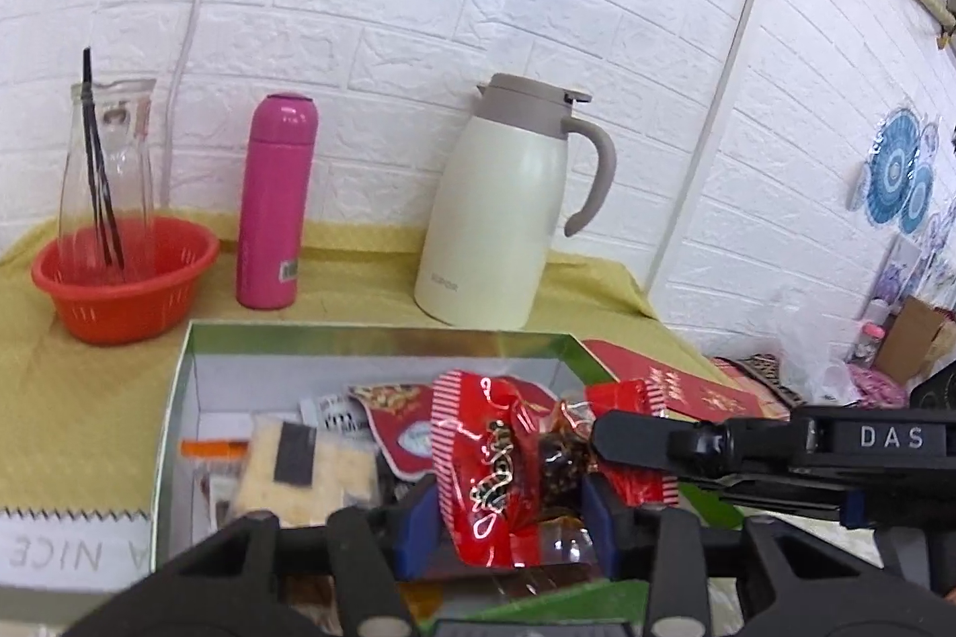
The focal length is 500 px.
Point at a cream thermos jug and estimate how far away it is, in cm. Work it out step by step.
Location: (505, 205)
Opposite edges: (440, 181), (580, 232)
Span in the image = sqrt((580 - 440)^2 + (232 - 181)^2) = 149 px
Actual span: about 14.7 cm
Distance from the camera = focal length * actual span / span in the image = 500 * 14.7 / 149 = 49.3 cm
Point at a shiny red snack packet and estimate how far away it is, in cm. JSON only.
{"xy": [499, 474], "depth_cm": 15.2}
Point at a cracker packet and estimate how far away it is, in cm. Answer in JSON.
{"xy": [304, 474], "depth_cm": 19.0}
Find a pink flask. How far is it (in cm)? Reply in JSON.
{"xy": [273, 202], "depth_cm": 38.1}
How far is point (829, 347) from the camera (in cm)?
87.6
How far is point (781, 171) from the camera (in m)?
0.759
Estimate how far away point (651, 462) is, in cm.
15.7
